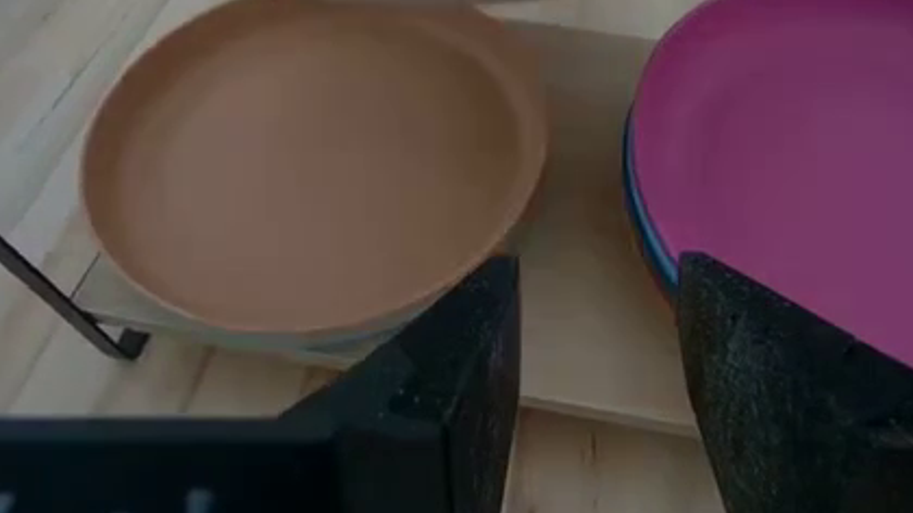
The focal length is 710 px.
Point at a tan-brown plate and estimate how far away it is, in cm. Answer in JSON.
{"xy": [311, 161], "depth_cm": 30.8}
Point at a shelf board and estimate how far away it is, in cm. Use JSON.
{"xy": [581, 238], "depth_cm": 29.4}
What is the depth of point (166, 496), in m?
0.035
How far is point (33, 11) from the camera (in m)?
0.419
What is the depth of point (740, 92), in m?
0.298
